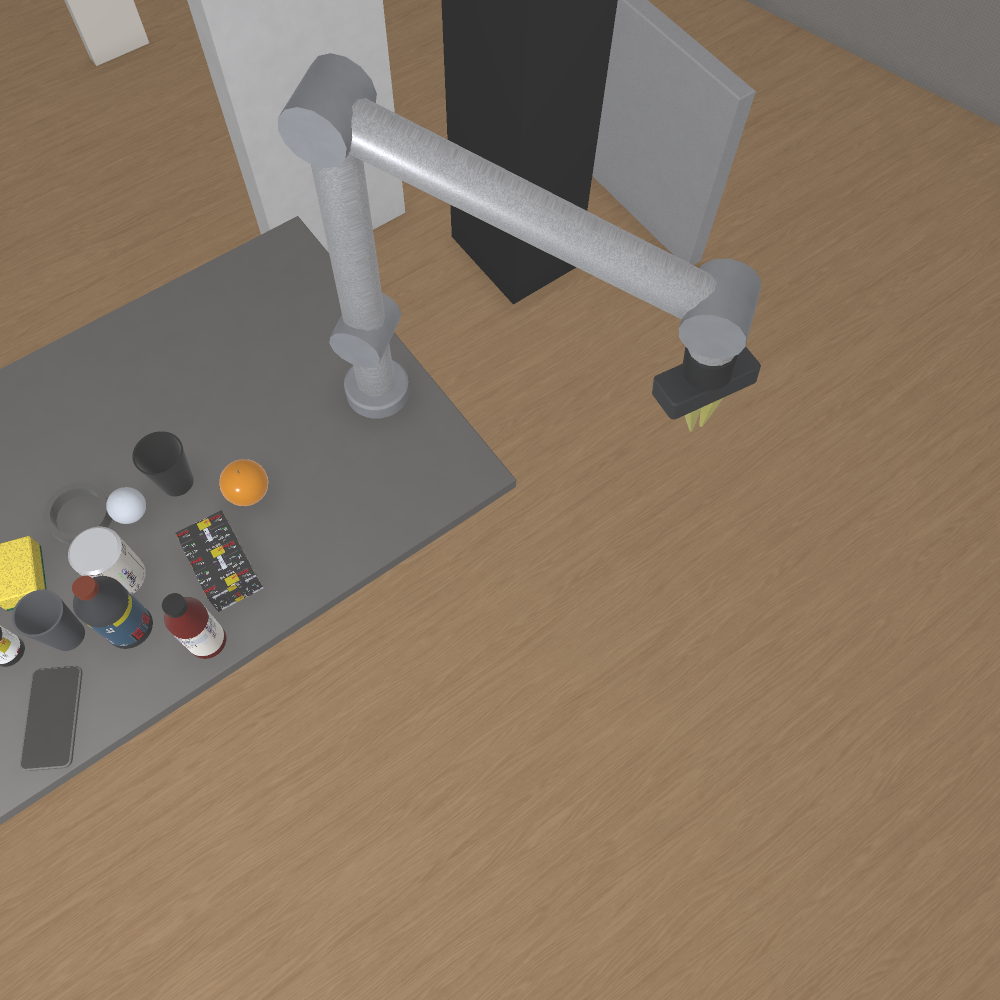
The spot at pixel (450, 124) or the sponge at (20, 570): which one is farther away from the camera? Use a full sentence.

Of the spot at pixel (450, 124) and the sponge at (20, 570), the one farther from the camera is the spot at pixel (450, 124).

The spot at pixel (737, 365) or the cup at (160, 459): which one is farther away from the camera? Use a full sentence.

Of the spot at pixel (737, 365) and the cup at (160, 459), the one farther from the camera is the cup at (160, 459).

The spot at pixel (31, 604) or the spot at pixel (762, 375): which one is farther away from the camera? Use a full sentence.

Of the spot at pixel (31, 604) and the spot at pixel (762, 375), the one farther from the camera is the spot at pixel (762, 375).

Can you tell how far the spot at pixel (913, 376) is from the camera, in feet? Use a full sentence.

From the lens, the spot at pixel (913, 376) is about 8.5 feet away.

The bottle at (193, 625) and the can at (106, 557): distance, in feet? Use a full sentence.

From the bottle at (193, 625) to the can at (106, 557) it is 0.6 feet.

